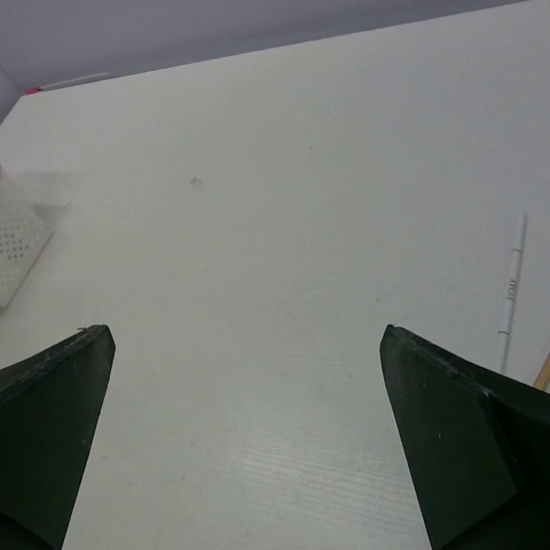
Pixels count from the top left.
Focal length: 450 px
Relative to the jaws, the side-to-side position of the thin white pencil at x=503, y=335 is 186 mm to the right.
